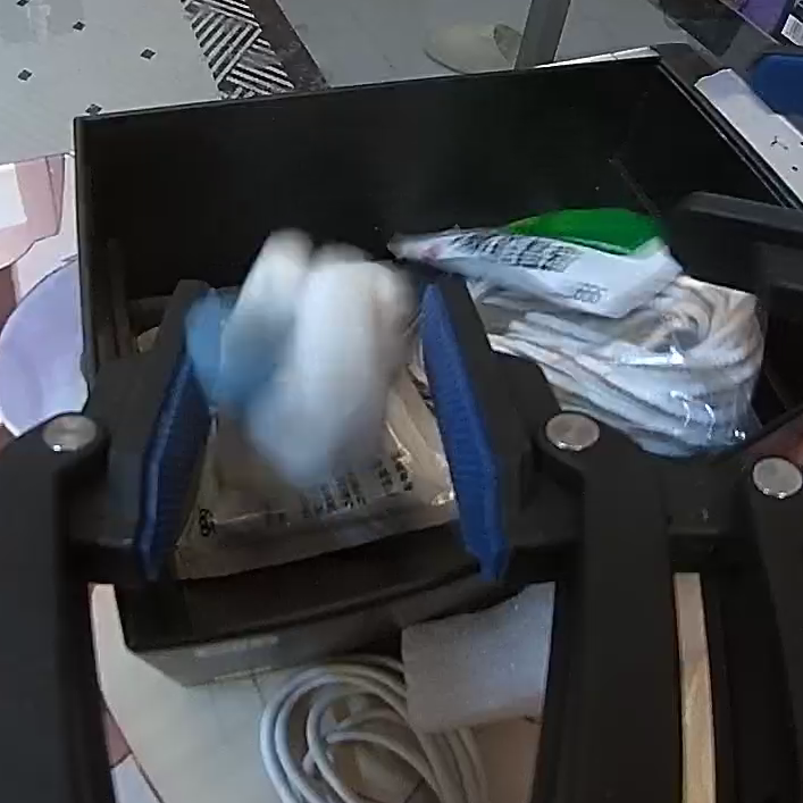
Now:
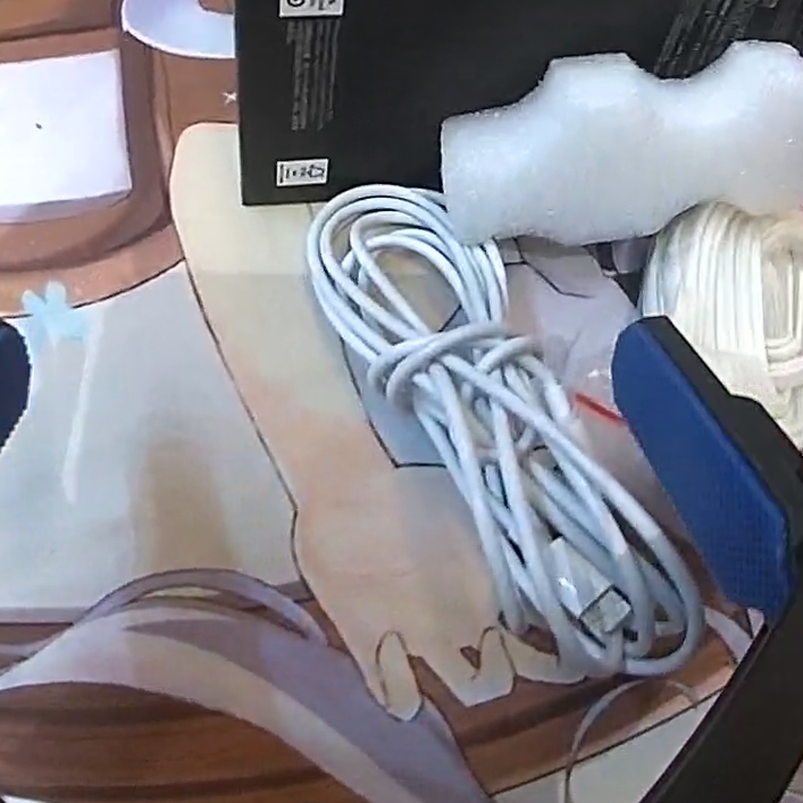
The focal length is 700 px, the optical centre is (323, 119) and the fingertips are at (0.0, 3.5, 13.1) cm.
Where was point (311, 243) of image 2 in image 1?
[264, 737]
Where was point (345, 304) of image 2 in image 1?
out of view
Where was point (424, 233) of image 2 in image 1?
[390, 727]
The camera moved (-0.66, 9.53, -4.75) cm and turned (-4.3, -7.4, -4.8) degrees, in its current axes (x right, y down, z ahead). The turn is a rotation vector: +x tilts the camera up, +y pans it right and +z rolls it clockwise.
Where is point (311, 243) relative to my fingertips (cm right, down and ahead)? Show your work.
Match in image 1: (264, 737)
Lens distortion: too large to triangulate
Estimated depth ~ 16.3 cm
Right of the camera = (x - centre x) * depth / focal length = (311 - 323) * 16.3 / 700 = -0.3 cm
Down from the camera = (y - centre y) * depth / focal length = (243 - 119) * 16.3 / 700 = 2.9 cm
From the fingertips = (right, down, depth) - fingertips = (-0.3, 2.9, 16.3) - (0.0, 3.5, 13.1) = (-0.3, -0.6, 3.2) cm
Would closing now pinch that exact spot? no
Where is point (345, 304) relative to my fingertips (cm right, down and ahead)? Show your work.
Match in image 1: out of view, so can't triangulate
Estimated depth ~ 14.7 cm
Right of the camera = (x - centre x) * depth / focal length = (345 - 323) * 14.7 / 700 = 0.5 cm
Down from the camera = (y - centre y) * depth / focal length = (304 - 119) * 14.7 / 700 = 3.9 cm
From the fingertips = (right, down, depth) - fingertips = (0.5, 3.9, 14.7) - (0.0, 3.5, 13.1) = (0.5, 0.4, 1.6) cm
Would closing now pinch that exact spot? maybe
